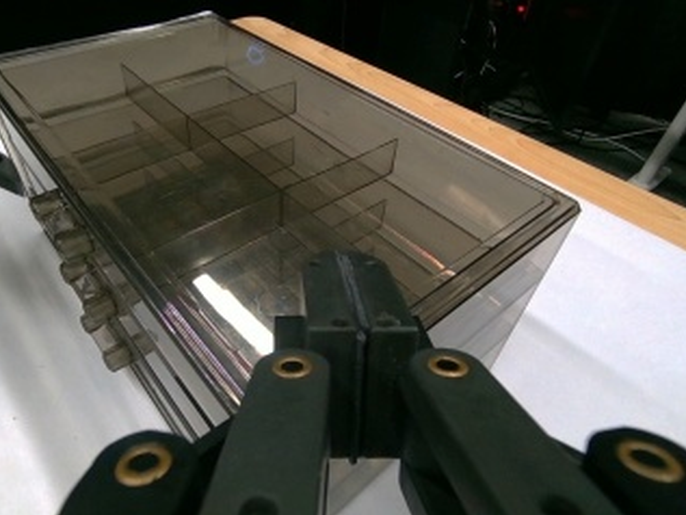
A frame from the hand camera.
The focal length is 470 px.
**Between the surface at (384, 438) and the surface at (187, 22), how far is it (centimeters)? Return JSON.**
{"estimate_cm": 26.6}

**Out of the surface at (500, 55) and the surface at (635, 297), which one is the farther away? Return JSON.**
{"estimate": "surface at (500, 55)"}

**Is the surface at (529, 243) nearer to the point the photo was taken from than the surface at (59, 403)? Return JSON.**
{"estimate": true}

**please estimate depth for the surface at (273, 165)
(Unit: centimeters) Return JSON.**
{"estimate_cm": 24.8}

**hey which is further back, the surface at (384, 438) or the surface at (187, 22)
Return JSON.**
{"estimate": "surface at (187, 22)"}

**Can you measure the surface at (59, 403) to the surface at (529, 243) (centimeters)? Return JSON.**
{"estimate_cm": 20.1}

